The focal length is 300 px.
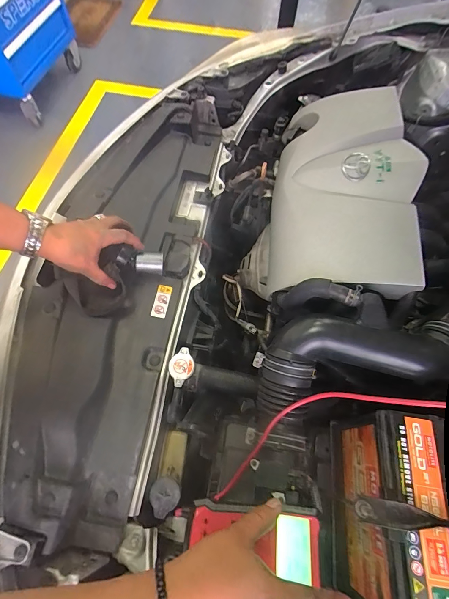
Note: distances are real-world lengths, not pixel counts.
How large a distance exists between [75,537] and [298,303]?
45.3 centimetres

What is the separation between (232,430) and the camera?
20.12 inches

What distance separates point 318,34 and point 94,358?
92.6 cm

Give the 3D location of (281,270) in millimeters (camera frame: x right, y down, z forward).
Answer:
(94, -48, 487)

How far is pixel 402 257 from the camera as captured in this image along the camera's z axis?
426 millimetres

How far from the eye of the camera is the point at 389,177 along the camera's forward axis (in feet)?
1.637

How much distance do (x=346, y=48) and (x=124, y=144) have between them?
60.1 centimetres

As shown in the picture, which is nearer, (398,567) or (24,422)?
(398,567)

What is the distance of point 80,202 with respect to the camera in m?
0.607

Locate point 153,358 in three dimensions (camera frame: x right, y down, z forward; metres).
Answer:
(-0.121, 0.101, 0.504)

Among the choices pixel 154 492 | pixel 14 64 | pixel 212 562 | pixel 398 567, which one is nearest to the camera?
pixel 212 562

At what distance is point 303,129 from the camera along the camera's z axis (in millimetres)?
678

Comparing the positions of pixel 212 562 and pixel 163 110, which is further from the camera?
pixel 163 110

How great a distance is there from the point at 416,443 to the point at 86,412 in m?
0.451

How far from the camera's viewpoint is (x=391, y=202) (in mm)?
472

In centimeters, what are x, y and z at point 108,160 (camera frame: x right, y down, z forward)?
(-25.9, -30.8, 66.2)

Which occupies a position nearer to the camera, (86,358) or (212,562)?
(212,562)

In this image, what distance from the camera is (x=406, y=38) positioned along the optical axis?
69.5cm

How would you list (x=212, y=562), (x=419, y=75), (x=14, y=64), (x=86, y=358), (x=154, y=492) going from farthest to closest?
1. (x=14, y=64)
2. (x=419, y=75)
3. (x=86, y=358)
4. (x=154, y=492)
5. (x=212, y=562)

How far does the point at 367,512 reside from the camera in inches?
12.98

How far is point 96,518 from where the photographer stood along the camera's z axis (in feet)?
1.389

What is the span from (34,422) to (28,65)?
2191 millimetres

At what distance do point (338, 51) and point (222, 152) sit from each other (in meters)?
0.377
